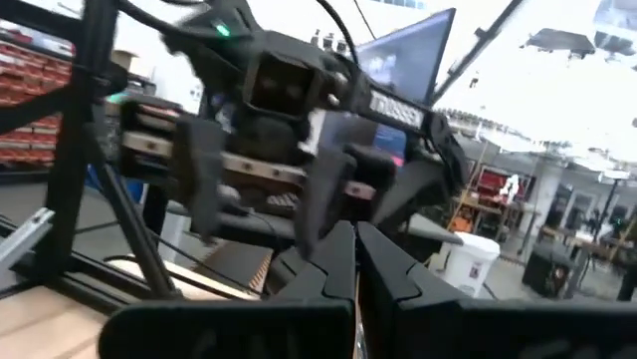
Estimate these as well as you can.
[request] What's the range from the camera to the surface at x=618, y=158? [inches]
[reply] 168.8 inches
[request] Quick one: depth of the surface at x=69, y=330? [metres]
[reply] 0.387 metres
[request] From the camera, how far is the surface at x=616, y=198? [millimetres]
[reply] 4173 millimetres
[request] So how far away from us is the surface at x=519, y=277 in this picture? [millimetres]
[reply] 4459 millimetres
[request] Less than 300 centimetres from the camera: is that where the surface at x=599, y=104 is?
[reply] No
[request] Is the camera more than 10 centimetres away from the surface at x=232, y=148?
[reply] Yes
